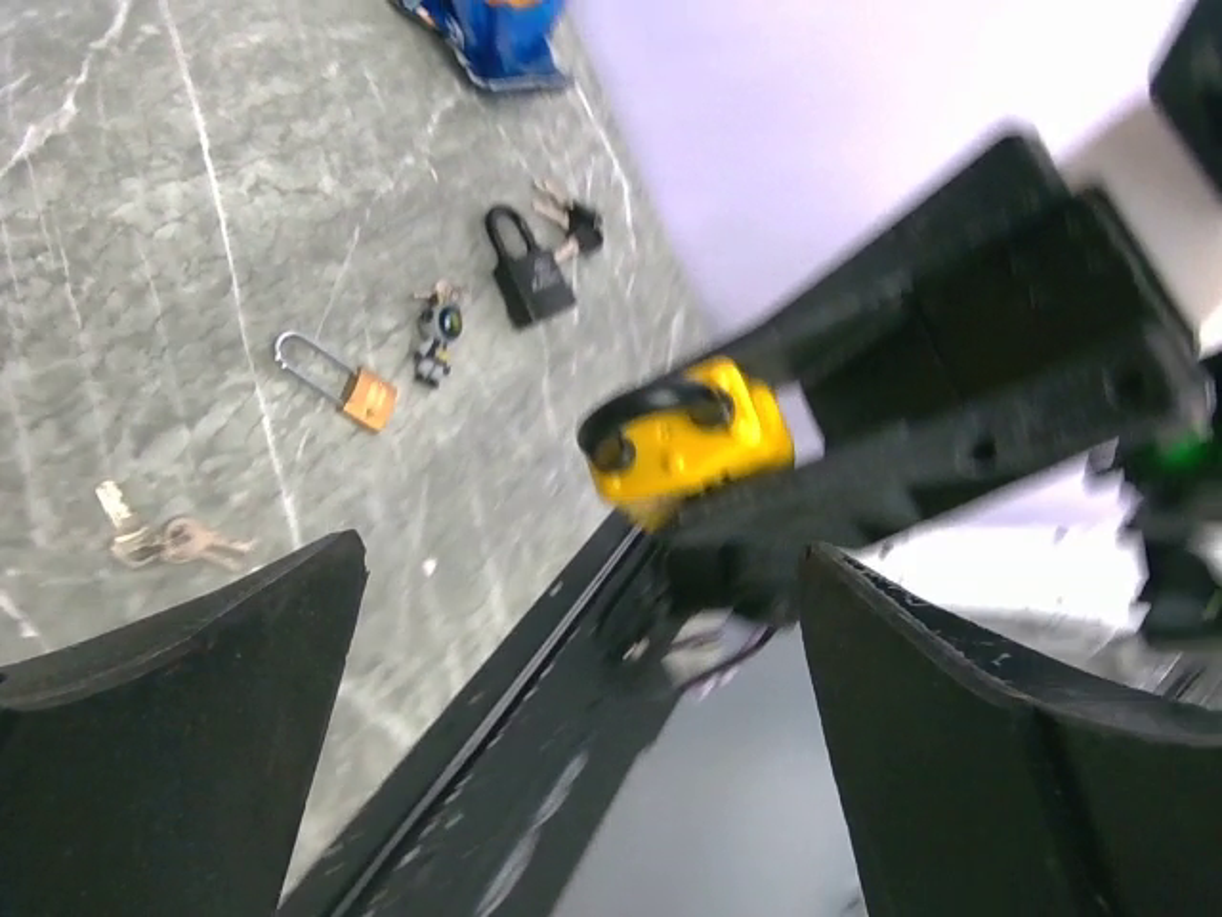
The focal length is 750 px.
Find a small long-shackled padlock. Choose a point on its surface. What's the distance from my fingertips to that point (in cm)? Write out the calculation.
Where the fingertips would meet: pixel (578, 552), depth: about 14.9 cm
Small long-shackled padlock: pixel (367, 400), depth: about 42.2 cm
Ahead = object depth - fingertip depth = 42.2 - 14.9 = 27.3 cm
Right of the fingertips: about -13.0 cm
Down from the fingertips: about -5.3 cm
Total distance = sqrt(ahead^2 + right^2 + down^2) = sqrt(27.3^2 + (-13.0)^2 + (-5.3)^2) = 30.7 cm
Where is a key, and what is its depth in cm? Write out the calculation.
Pixel: (188, 539)
Edge pixels: (163, 538), (250, 549)
Span in the image = sqrt((250 - 163)^2 + (549 - 538)^2) = 88 px
Physical span: about 3.9 cm
Depth = focal length * physical span / span in the image = 750 * 3.9 / 88 = 33.2 cm
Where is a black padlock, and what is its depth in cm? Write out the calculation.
Pixel: (531, 285)
Edge pixels: (497, 205), (547, 318)
Span in the image = sqrt((547 - 497)^2 + (318 - 205)^2) = 124 px
Physical span: about 9.3 cm
Depth = focal length * physical span / span in the image = 750 * 9.3 / 124 = 56.3 cm
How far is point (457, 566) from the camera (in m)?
0.46
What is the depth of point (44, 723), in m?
0.07
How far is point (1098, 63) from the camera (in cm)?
54.3
